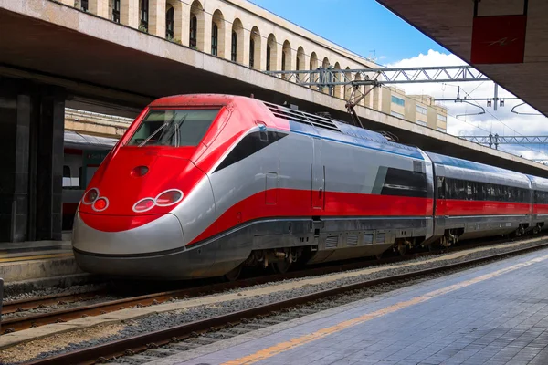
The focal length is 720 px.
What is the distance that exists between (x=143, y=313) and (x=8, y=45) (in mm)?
7591

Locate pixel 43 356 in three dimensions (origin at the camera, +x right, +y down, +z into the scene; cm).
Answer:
(-221, 166, 686)

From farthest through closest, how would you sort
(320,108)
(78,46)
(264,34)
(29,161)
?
1. (264,34)
2. (320,108)
3. (29,161)
4. (78,46)

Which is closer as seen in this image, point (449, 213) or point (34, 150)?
point (34, 150)

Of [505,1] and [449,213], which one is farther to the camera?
[449,213]

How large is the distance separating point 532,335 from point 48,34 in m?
9.81

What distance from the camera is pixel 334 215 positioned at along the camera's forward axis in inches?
587

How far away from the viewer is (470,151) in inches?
1612

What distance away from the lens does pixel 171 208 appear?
10.6m

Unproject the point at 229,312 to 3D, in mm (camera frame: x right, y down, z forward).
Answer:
(-585, 1718, 9461)

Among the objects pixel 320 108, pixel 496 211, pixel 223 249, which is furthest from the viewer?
pixel 496 211

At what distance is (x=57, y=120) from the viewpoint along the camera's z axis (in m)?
18.1

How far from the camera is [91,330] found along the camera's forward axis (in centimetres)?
814

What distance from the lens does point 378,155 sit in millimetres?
17312

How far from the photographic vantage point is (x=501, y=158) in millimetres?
45750

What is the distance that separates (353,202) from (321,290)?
4057 mm

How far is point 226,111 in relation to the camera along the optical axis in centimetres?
1209

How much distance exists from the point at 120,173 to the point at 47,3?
10.8 ft

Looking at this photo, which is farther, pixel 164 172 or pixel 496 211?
pixel 496 211

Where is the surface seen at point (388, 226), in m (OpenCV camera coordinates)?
(2.84, 1.10, 17.73)

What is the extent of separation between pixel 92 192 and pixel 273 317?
3691mm

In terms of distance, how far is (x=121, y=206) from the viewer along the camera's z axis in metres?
10.7

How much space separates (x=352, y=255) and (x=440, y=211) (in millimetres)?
6366
